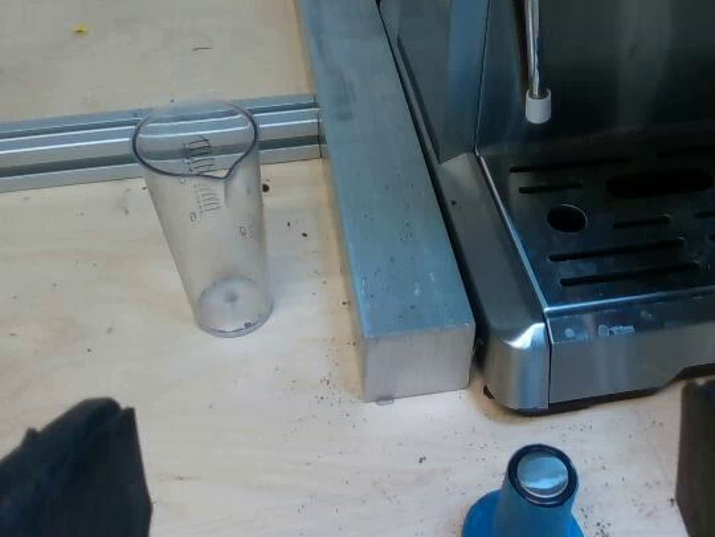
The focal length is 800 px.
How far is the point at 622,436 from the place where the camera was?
365 millimetres

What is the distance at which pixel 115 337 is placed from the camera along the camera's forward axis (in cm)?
41.1

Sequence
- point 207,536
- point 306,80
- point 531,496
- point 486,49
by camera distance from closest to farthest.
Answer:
point 531,496, point 207,536, point 486,49, point 306,80

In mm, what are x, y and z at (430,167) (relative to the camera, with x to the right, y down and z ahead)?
(39, -53, 422)

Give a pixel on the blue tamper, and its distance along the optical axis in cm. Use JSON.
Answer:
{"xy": [526, 523], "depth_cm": 28.1}

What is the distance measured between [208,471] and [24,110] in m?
0.302

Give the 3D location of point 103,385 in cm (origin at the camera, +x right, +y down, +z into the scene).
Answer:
(-12.1, 5.6, 39.1)

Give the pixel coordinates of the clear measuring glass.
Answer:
[208, 218]

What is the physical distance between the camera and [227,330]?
407 mm

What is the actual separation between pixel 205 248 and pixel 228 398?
73 millimetres

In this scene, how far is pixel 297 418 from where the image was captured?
14.79 inches

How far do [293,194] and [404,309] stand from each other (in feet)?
0.516

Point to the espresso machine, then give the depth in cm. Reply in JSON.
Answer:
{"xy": [646, 92], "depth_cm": 41.2}

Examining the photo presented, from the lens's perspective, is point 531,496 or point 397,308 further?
point 397,308

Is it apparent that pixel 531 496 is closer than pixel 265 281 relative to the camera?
Yes

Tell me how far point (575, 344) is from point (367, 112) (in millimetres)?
184

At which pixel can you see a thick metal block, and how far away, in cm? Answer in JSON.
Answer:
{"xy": [381, 211], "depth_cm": 39.1}

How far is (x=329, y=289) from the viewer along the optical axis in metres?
0.430

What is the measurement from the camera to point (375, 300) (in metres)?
0.353

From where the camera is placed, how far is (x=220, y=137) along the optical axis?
1.250 feet

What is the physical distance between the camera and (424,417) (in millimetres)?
374
